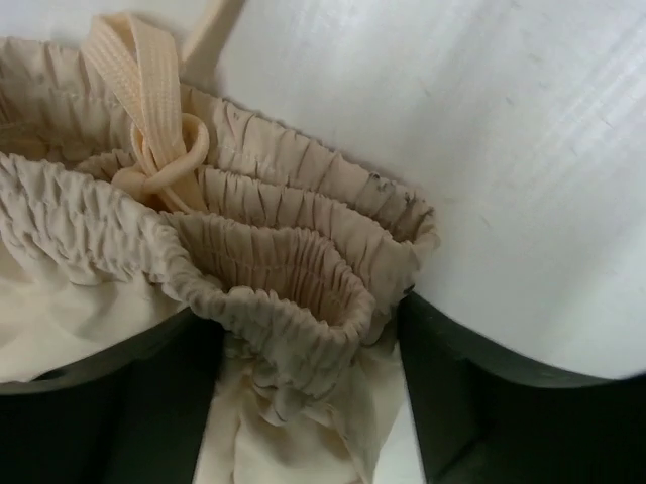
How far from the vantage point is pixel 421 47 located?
4.00 inches

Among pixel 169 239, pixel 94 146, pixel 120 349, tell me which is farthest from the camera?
pixel 94 146

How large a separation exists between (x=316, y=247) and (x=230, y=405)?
2.37 inches

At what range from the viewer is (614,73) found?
0.094 m

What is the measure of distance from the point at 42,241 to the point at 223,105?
2.69 inches

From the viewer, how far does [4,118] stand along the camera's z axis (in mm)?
128

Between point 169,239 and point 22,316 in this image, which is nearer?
point 169,239

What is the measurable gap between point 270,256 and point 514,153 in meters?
0.076

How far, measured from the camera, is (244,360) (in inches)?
4.95

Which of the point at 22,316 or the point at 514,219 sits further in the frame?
the point at 22,316

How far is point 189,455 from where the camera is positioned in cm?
10.6

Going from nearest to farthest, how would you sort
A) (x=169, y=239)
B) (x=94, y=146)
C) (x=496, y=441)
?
(x=496, y=441) < (x=169, y=239) < (x=94, y=146)

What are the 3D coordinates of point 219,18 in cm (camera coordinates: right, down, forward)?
(-2.9, -6.3, 11.0)

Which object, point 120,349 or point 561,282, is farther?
point 561,282

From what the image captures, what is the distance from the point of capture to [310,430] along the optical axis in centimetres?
13.0

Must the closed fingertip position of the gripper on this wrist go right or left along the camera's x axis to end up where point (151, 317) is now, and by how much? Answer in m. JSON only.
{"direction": "left", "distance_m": 0.050}

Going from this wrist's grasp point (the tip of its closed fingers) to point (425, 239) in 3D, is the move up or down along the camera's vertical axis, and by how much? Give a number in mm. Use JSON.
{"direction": "up", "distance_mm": 21}

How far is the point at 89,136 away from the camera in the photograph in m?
0.131

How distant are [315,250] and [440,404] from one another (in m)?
0.055

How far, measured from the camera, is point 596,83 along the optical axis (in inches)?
3.79

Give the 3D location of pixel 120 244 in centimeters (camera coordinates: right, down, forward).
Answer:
(-6.0, 0.0, 11.6)

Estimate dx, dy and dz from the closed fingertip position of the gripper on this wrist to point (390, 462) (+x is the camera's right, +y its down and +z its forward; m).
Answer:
(0.040, 0.097, 0.062)

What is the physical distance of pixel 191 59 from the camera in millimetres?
117

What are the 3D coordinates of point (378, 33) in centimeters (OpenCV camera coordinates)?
(1.4, -5.5, 10.2)

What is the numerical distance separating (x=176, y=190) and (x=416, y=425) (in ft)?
0.334

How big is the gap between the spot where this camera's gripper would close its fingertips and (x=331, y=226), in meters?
0.037

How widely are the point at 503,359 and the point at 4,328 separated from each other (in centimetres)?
17.1
